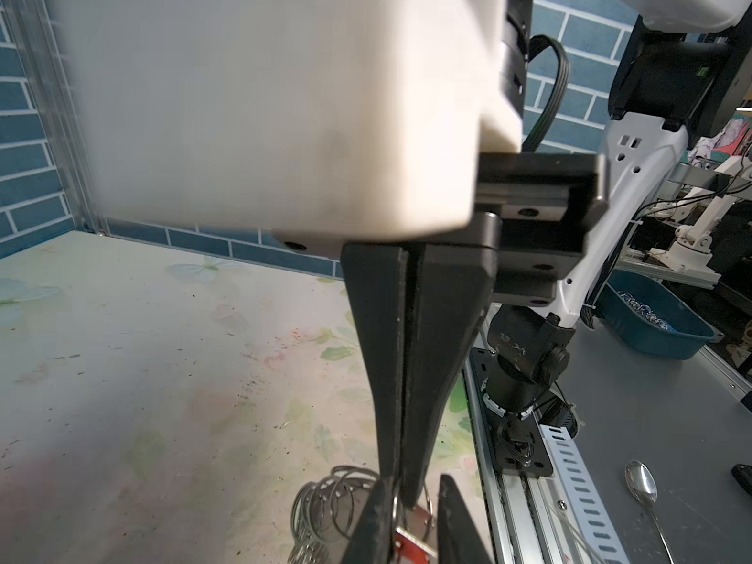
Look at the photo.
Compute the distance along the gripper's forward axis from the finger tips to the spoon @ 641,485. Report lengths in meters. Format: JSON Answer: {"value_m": 0.177}
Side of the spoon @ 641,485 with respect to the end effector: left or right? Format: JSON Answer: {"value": "right"}
